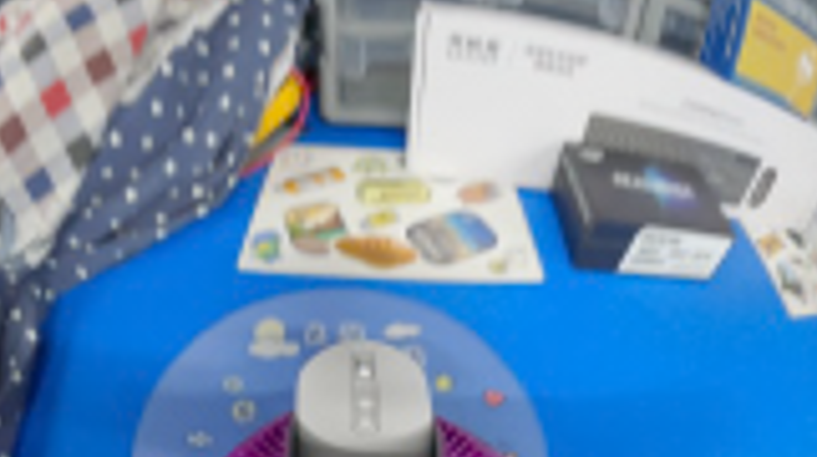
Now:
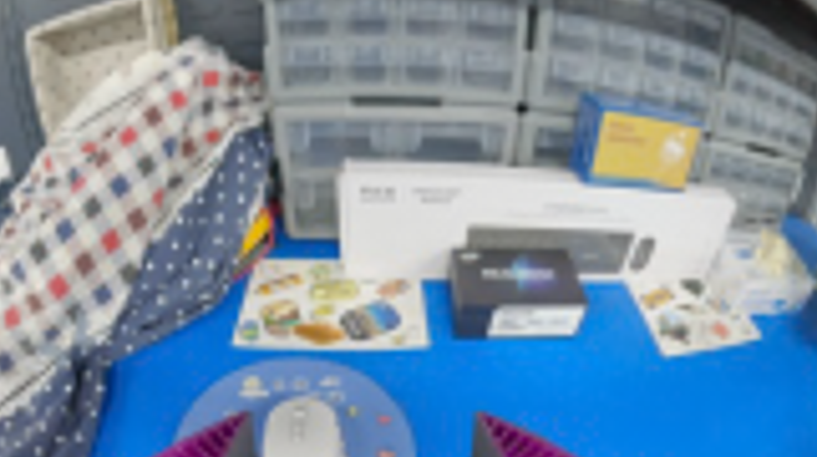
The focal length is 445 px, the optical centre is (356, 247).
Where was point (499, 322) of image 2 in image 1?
[636, 250]
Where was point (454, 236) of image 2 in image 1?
[569, 125]
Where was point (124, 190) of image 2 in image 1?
[85, 22]
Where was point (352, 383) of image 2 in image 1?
[432, 329]
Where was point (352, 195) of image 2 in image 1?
[436, 48]
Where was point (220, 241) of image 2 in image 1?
[228, 104]
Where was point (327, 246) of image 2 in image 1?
[380, 134]
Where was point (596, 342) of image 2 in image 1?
[731, 291]
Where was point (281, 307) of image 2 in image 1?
[316, 212]
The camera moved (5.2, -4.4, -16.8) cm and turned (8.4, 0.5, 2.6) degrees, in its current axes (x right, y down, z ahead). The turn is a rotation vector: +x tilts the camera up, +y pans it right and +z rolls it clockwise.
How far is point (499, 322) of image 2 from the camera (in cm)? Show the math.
Same point in image 1: (636, 250)
Lens distortion: too large to triangulate
Depth ≈ 44.0 cm
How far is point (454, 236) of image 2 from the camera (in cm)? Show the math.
Same point in image 1: (569, 125)
Lens distortion: too large to triangulate
Depth ≈ 49.2 cm
